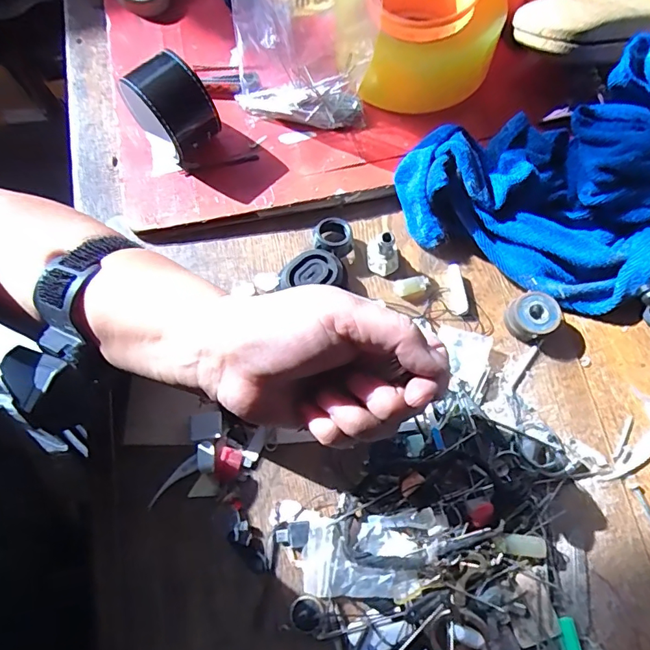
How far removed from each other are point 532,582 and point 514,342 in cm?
14.3

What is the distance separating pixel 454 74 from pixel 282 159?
0.464 ft

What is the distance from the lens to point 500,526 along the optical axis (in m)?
0.270

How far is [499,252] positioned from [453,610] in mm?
221

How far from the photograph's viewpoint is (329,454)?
0.971 ft

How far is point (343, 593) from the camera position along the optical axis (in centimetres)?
27.0

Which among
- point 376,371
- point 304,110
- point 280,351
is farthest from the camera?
point 304,110

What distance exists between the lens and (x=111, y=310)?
243 mm

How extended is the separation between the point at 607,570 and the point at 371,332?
0.687 ft

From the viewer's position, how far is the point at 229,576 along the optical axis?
275 mm

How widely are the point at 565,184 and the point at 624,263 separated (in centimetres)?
6.7

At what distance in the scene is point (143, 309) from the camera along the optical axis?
24.1 cm

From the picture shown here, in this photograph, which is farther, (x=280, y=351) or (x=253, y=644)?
(x=253, y=644)

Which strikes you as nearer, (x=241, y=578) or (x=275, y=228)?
(x=241, y=578)

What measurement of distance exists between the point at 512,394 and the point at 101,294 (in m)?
0.253

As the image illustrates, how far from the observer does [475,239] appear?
328 millimetres

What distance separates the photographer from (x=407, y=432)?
300mm

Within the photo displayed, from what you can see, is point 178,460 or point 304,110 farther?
point 304,110

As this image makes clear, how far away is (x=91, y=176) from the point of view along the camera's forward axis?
1.222ft

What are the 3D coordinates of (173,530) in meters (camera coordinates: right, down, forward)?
(-0.088, 0.120, 0.281)

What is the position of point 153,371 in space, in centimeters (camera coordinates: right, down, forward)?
(-8.7, 2.4, 24.5)

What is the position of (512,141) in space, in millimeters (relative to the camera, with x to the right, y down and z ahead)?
(129, -126, 332)

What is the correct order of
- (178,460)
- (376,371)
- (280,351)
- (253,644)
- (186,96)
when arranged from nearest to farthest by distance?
(280,351) → (376,371) → (253,644) → (178,460) → (186,96)
